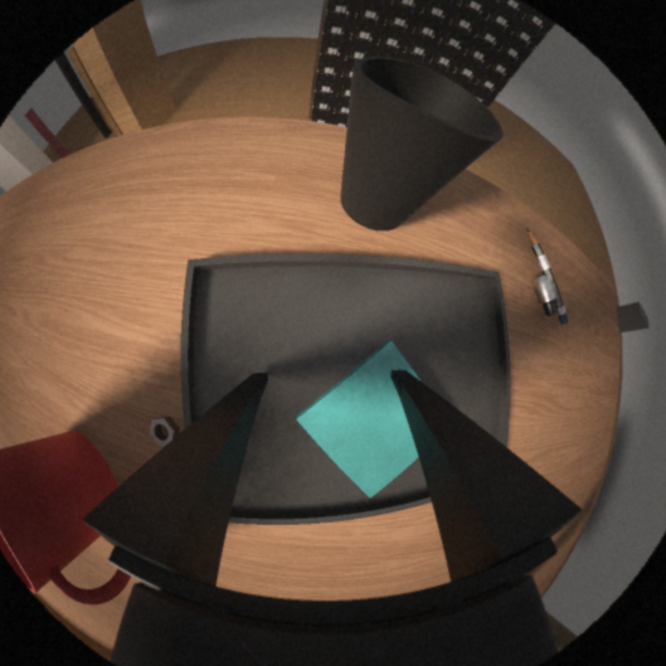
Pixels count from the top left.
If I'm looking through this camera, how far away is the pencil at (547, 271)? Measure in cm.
16.9
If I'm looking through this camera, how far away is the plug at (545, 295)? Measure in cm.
15.5
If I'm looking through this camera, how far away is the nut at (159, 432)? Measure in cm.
11.0
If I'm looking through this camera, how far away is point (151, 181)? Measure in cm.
13.1
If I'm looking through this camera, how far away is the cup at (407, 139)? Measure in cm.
6.7
